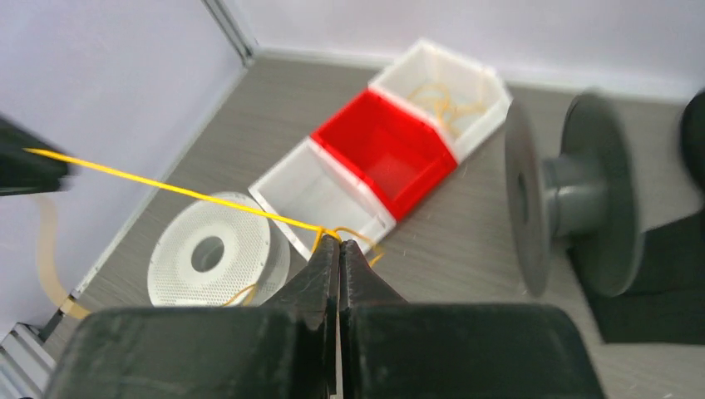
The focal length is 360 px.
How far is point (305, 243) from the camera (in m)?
0.459
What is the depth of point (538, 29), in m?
0.517
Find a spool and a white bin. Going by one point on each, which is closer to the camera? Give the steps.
Spool: pixel (221, 249), depth ≈ 51.7 cm
White bin: pixel (431, 71), depth ≈ 59.8 cm
Comparison: 51.7 < 59.8
Closer to the camera: spool
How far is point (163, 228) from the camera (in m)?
0.656
